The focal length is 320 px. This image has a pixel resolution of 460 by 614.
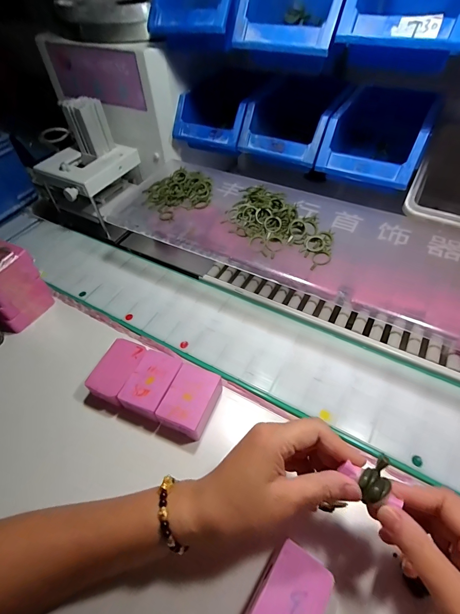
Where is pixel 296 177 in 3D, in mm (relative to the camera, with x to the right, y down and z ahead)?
(146, -282, 694)

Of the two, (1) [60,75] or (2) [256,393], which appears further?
(1) [60,75]

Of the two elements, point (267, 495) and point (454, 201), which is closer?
point (267, 495)

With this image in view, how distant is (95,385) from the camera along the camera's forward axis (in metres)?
0.356

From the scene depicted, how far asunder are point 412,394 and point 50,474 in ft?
1.825

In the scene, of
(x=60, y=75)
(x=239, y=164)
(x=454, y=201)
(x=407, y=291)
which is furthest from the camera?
(x=239, y=164)

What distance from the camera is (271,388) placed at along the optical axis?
37.3 cm

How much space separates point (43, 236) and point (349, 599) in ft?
2.108

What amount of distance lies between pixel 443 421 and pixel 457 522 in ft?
0.480

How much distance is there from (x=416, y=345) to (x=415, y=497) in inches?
8.96

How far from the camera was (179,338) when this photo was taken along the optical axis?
422 mm

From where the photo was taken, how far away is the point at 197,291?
18.54 inches

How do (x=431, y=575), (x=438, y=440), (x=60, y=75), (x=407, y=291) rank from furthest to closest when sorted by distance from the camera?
(x=60, y=75)
(x=407, y=291)
(x=438, y=440)
(x=431, y=575)

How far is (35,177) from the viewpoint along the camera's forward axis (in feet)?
2.209

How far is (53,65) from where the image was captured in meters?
0.548

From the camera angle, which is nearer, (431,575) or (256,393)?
(431,575)

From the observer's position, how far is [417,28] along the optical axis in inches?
12.00

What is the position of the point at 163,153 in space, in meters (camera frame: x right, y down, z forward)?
(-0.118, -0.270, 0.560)

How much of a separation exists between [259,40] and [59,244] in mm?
425

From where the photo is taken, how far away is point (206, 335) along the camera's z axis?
42.3cm

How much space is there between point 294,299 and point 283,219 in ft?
0.414

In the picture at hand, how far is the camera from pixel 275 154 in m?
0.465

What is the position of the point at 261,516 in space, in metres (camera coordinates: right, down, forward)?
(0.022, 0.145, 0.220)
